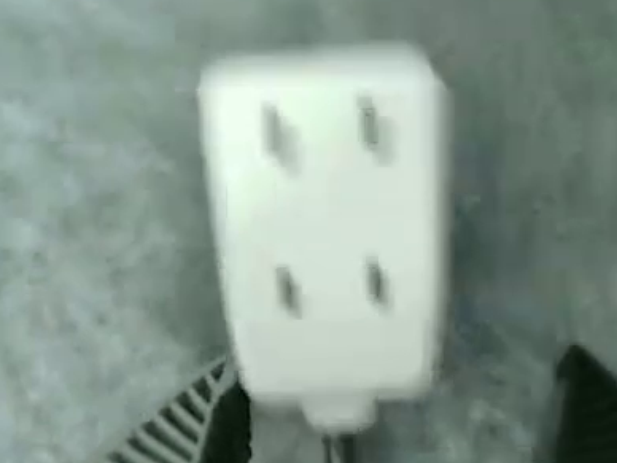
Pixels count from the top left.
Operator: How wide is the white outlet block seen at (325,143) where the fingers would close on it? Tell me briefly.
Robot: roughly 31 mm
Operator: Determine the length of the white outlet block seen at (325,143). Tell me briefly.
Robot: 56 mm, roughly.
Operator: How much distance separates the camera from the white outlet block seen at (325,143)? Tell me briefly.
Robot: I'd estimate 92 mm.
